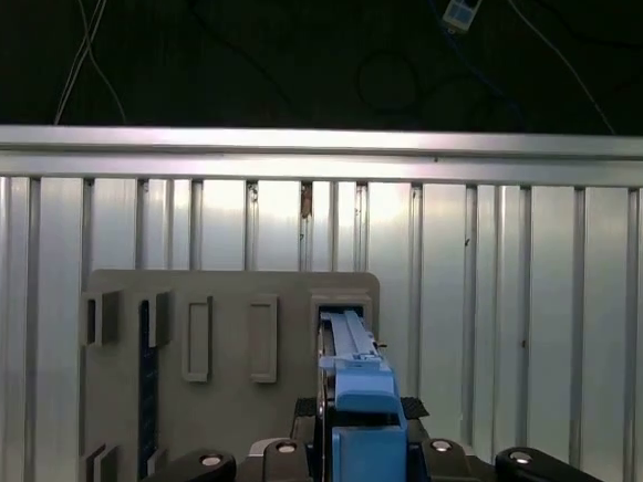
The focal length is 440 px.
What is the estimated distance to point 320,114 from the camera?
1.13 m

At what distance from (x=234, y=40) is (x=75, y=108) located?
452mm

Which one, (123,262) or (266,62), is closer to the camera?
(123,262)

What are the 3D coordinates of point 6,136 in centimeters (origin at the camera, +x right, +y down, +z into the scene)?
(-23.0, -7.6, 32.1)

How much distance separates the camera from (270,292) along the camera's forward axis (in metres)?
0.31

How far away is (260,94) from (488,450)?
1.02 metres

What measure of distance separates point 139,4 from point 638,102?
1.32m

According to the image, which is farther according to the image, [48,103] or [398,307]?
[48,103]

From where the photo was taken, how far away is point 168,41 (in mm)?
1152

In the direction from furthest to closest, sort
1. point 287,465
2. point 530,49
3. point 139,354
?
point 530,49
point 139,354
point 287,465

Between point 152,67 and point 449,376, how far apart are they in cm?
113.5

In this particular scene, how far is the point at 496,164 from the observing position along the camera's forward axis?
317 mm

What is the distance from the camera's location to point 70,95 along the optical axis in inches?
45.53

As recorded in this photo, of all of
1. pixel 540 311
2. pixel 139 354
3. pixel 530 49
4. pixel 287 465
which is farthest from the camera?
pixel 530 49

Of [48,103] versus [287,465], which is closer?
[287,465]

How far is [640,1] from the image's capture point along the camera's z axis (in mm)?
1130

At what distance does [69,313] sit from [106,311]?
48 mm

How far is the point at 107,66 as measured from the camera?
1.16 meters

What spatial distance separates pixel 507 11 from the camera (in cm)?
113.0

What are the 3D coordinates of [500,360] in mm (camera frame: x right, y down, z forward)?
(130, 87, 314)

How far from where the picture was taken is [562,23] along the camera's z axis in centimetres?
112.9

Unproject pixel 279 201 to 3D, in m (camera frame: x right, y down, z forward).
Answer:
(-0.030, -0.028, 0.319)

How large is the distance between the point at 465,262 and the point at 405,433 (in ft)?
0.70
